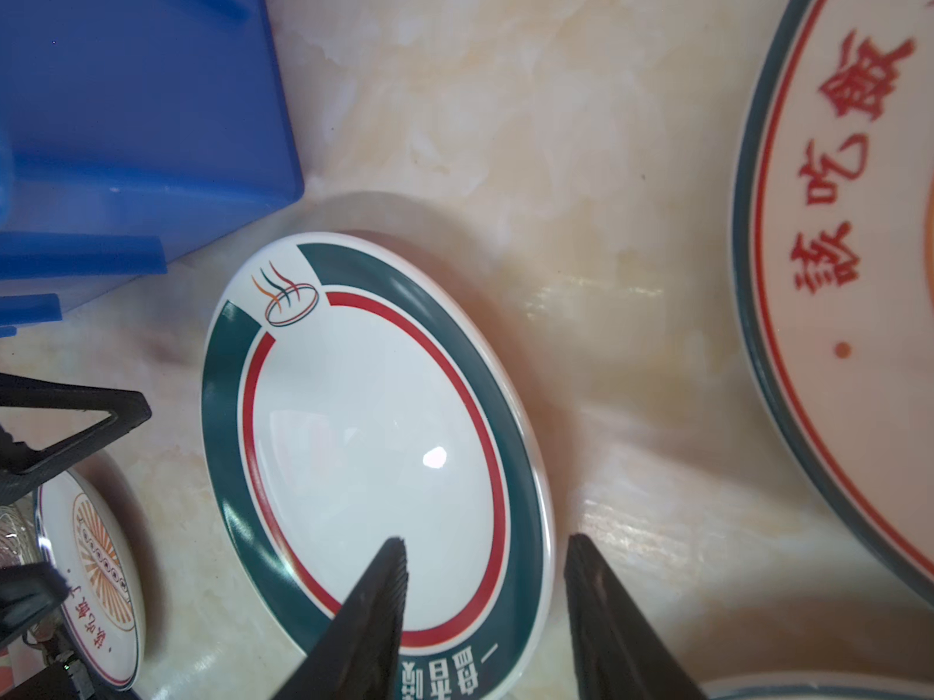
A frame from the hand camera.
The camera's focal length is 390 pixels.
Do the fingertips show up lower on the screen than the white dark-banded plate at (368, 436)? Yes
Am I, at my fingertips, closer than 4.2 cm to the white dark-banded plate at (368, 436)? No
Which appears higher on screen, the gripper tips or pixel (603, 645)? The gripper tips
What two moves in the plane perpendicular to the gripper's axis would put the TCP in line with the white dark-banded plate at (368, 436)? Left: 4.9 cm, down: 2.5 cm
